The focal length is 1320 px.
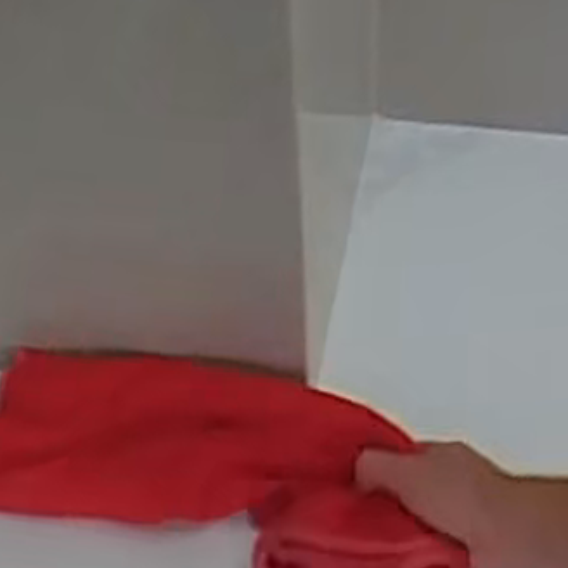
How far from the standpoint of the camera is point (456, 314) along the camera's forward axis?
95.0 cm

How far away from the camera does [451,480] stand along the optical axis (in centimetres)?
73.6

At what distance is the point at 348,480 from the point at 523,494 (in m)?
0.135

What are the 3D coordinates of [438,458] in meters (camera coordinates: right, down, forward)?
(0.087, 0.098, 0.749)

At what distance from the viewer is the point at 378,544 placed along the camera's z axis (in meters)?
0.726

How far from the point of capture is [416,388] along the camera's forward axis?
96.8 centimetres

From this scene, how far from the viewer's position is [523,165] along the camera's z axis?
101.6 centimetres

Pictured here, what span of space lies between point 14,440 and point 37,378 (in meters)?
0.056

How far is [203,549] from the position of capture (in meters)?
0.789

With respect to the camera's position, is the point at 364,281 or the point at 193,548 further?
the point at 364,281

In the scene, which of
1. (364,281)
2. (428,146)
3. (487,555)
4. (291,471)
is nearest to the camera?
(487,555)

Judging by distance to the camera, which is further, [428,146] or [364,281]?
[428,146]

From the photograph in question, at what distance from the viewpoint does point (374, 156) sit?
3.474ft

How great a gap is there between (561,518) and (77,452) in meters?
0.294

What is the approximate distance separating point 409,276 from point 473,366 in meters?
0.082

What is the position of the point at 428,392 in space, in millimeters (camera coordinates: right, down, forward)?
(105, 79, 968)

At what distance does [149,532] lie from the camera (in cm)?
79.5

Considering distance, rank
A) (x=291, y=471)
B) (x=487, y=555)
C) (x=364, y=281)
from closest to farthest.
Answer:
1. (x=487, y=555)
2. (x=291, y=471)
3. (x=364, y=281)

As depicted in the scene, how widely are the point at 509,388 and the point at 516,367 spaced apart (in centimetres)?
1.7

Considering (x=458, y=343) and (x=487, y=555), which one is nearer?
(x=487, y=555)

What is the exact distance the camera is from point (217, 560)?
0.784 m

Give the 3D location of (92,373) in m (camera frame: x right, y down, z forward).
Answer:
(-0.120, 0.056, 0.823)
